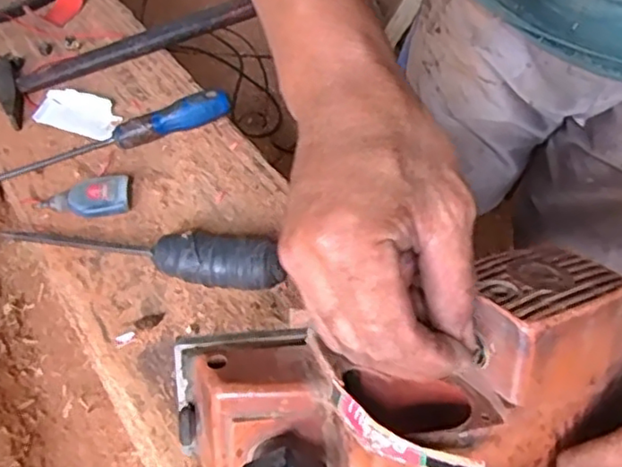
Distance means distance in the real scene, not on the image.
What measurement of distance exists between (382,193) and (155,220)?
0.297m

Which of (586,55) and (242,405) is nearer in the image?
(242,405)

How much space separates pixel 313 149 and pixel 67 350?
1.531ft

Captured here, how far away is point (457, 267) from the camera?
0.882 feet

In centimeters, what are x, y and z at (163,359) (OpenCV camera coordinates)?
(-10.3, 8.7, 43.2)

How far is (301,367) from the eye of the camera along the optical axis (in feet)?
1.025

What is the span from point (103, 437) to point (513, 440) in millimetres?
413

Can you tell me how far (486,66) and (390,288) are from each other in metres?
0.404

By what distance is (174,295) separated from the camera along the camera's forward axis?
1.504ft

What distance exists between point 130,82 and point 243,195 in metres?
0.188

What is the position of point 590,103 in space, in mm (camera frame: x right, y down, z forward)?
(236, -111, 539)

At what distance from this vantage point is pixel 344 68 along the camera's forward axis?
0.917 ft

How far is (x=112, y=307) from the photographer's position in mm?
447

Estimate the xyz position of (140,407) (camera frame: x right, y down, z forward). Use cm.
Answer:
(-11.3, 11.4, 41.3)

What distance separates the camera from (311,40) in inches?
11.27

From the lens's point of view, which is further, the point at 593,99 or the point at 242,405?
the point at 593,99

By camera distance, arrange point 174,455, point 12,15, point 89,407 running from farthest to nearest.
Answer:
point 12,15, point 89,407, point 174,455

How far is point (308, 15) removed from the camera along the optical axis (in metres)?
0.288

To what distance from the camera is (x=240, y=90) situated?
5.519 feet

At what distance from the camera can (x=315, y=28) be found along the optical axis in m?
0.286

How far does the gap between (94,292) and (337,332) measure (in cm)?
26.1

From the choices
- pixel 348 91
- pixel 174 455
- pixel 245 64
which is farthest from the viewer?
pixel 245 64

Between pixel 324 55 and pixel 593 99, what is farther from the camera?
pixel 593 99
